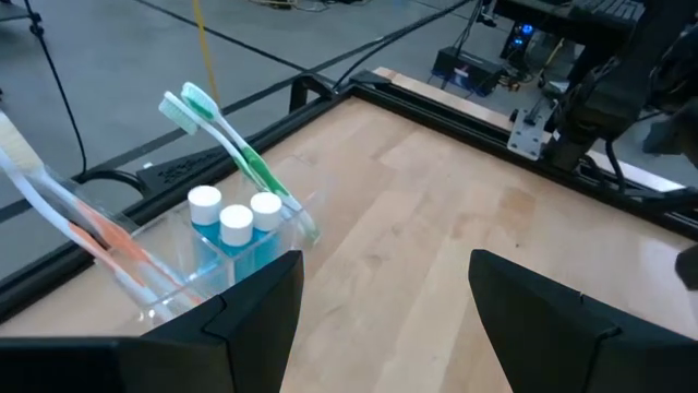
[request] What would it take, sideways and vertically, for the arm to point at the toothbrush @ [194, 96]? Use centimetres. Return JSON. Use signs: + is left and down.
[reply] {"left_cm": 12.4, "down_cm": -3.9}
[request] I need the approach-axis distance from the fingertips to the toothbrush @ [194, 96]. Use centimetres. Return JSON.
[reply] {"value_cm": 16.6}
